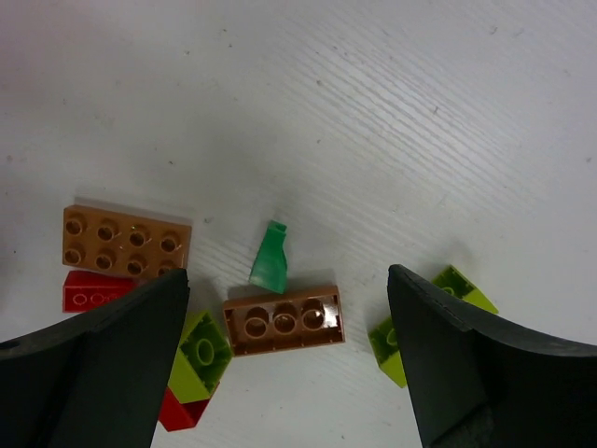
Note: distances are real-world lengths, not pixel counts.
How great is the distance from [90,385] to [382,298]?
0.162 metres

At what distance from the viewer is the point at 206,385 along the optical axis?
0.593 ft

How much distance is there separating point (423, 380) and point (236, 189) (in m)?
0.128

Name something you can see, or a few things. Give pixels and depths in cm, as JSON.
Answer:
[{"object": "brown plate", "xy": [127, 239], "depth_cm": 18.8}, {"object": "upturned brown brick", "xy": [284, 320], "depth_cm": 20.9}]

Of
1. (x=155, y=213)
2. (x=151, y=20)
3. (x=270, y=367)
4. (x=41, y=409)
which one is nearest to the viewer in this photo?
(x=41, y=409)

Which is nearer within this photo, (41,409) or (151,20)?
(41,409)

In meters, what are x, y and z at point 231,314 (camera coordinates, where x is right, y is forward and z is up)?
(-0.038, 0.204, -0.048)

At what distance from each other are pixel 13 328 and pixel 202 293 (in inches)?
4.53

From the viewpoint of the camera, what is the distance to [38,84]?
0.583ft

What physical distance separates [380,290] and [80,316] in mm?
155

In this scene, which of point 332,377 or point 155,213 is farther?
point 332,377

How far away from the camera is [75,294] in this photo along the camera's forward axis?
192mm

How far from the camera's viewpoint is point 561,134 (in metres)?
0.188

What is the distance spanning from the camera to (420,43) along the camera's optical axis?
0.175m

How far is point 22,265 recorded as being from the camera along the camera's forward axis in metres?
0.203

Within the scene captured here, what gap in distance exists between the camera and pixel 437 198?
19.6 cm

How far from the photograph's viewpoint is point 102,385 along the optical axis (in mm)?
85

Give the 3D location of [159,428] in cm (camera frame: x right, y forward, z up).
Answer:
(-9.1, 23.5, -13.0)
